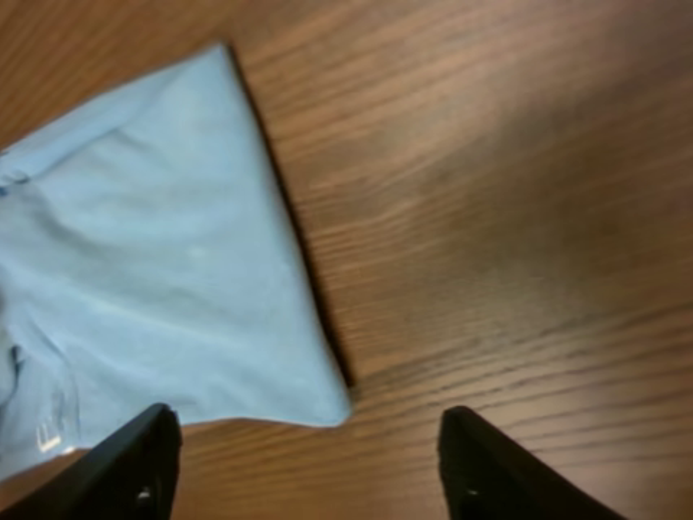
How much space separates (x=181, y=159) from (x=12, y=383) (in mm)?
257

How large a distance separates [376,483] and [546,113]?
21.7cm

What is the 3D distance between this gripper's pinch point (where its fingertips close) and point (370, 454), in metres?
0.19

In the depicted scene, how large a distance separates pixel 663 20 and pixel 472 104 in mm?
67

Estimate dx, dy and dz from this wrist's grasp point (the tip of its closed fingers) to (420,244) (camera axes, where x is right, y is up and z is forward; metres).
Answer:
(0.042, 0.042, 0.128)

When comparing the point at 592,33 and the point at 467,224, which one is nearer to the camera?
the point at 592,33

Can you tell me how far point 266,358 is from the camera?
261 millimetres

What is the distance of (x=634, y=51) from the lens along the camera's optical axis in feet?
0.58

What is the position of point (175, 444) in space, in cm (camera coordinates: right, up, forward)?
(-3.5, -3.7, 9.2)

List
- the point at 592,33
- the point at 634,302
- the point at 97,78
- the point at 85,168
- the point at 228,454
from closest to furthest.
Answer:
the point at 592,33 < the point at 634,302 < the point at 97,78 < the point at 85,168 < the point at 228,454

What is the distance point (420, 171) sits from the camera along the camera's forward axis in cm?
21.2

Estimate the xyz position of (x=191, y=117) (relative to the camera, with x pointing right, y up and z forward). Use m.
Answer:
(-0.080, 0.073, 0.235)

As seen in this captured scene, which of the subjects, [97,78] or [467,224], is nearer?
[467,224]

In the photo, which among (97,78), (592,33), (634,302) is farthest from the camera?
(97,78)

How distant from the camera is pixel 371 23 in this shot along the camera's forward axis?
0.650 ft

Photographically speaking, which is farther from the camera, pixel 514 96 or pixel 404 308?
pixel 404 308

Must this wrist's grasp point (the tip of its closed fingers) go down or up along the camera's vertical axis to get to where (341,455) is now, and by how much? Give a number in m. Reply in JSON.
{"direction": "down", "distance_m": 0.082}

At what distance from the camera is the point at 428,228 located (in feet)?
0.72

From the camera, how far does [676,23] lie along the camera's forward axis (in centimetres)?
17.0

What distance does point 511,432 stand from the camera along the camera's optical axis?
23.9 centimetres

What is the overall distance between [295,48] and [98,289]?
19.7 cm

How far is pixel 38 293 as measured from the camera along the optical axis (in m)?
0.31

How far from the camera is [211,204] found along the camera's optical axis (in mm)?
246

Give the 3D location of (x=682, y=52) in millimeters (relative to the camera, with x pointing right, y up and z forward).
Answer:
(117, 72, 172)

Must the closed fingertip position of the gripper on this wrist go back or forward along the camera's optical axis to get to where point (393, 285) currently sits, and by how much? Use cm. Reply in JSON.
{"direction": "forward", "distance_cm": 13.8}

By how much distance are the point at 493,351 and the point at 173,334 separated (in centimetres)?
18.4

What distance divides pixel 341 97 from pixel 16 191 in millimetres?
232
